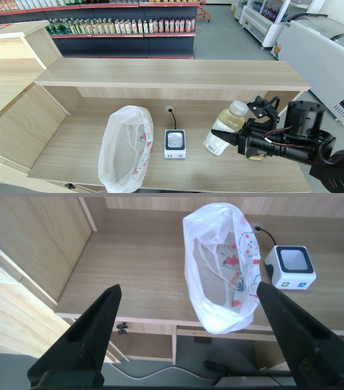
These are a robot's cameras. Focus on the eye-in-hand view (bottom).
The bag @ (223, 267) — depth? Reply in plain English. 20.1 in from the camera.
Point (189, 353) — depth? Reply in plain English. 40.9 in from the camera.
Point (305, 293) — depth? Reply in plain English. 18.5 in from the camera.
